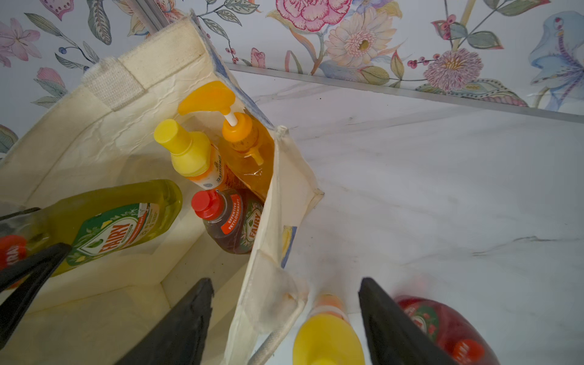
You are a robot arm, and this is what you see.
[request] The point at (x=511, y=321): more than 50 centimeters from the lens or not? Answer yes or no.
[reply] No.
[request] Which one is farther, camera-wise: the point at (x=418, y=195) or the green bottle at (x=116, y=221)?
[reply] The point at (x=418, y=195).
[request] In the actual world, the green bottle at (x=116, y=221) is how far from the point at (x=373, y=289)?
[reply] 22.7 centimeters.
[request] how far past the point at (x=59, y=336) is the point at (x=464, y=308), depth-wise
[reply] 6.6 centimeters.
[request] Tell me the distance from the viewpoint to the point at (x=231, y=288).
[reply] 35.1 centimeters.
